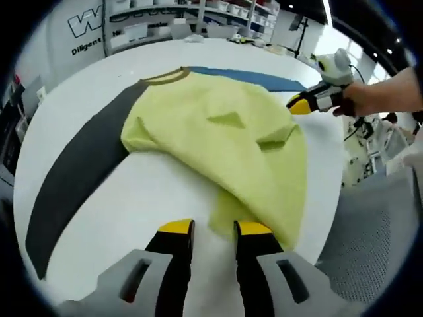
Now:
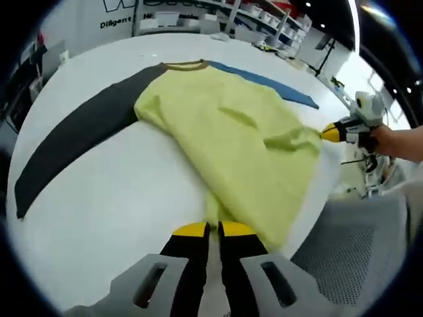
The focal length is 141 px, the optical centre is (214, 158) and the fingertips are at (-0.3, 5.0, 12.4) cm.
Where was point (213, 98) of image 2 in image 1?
[201, 106]
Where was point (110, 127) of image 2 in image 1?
[106, 163]
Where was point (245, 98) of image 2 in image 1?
[232, 99]
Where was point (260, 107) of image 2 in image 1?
[249, 105]
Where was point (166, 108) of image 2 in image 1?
[156, 129]
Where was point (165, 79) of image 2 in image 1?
[148, 97]
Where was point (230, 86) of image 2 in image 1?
[216, 89]
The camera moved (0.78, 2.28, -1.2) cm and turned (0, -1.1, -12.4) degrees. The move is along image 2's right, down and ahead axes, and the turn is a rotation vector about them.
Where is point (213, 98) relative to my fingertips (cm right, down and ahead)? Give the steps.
In image 1: (201, 106)
Lens distortion: small
With the camera's turn undone = (201, 106) rotated by (0, 1.1, 12.4) degrees = (215, 105)
Shift in y = 105 - 98 = 7 px, too small to triangulate
Estimated depth ≈ 22.9 cm
Right of the camera ≈ -0.1 cm
Down from the camera ≈ -10.5 cm
From the fingertips = (right, down, depth) - fingertips = (-0.1, -10.5, 22.9) - (-0.3, 5.0, 12.4) = (0.2, -15.5, 10.5) cm
Between the fingers? no
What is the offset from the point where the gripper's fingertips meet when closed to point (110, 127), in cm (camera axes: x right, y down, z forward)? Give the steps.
In image 1: (106, 163)
Lens distortion: too large to triangulate
Estimated depth ≈ 15.8 cm
Right of the camera ≈ -14.9 cm
Down from the camera ≈ -4.5 cm
From the fingertips = (right, down, depth) - fingertips = (-14.9, -4.5, 15.8) - (-0.3, 5.0, 12.4) = (-14.6, -9.5, 3.4) cm
Between the fingers? no
